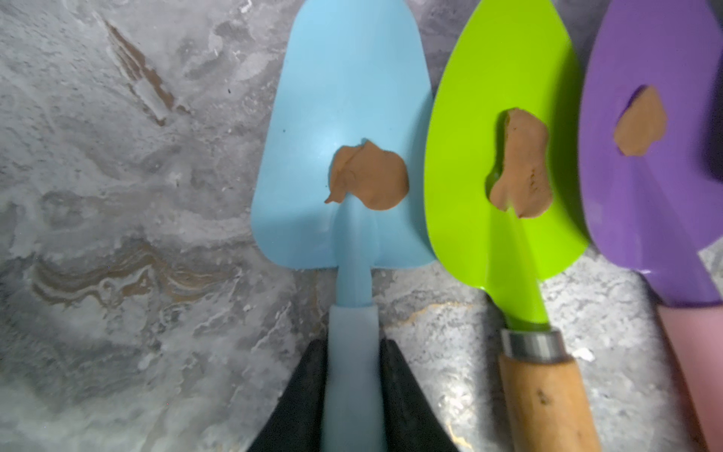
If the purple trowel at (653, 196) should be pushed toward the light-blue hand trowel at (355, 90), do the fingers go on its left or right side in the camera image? Right.
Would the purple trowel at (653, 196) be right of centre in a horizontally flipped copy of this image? No.
